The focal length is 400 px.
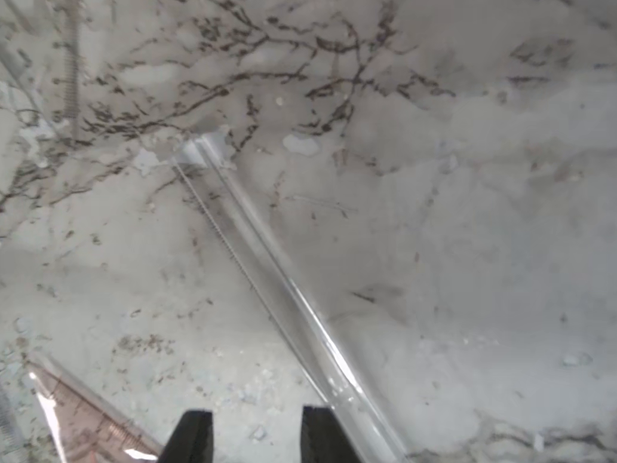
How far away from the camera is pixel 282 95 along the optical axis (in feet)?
0.371

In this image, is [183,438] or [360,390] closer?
[183,438]

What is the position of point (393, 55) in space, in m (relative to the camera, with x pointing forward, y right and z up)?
(0.110, 0.022, 0.044)

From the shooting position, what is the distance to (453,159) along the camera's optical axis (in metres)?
0.115

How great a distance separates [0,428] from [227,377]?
9.4cm

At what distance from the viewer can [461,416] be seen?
12.9cm

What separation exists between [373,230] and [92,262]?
3.56 inches

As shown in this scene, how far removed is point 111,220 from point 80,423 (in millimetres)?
71

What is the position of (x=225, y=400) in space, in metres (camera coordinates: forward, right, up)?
(0.132, -0.028, -0.052)

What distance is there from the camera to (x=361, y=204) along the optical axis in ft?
0.388

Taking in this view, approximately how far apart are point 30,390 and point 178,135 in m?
0.105

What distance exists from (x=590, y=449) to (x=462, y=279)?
0.057m

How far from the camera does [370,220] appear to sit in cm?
11.9

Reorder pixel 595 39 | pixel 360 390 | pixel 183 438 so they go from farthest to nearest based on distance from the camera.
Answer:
1. pixel 360 390
2. pixel 595 39
3. pixel 183 438

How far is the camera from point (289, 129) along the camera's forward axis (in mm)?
115

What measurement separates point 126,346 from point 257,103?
0.087m

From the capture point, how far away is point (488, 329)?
0.124 m

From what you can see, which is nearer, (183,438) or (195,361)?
(183,438)

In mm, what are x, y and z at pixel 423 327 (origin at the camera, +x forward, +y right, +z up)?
(124, 32, -25)

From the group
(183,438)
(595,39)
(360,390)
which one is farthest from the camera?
(360,390)

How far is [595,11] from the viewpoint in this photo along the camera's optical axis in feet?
0.351

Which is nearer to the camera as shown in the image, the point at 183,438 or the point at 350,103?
the point at 183,438

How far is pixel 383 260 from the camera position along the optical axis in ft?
0.397
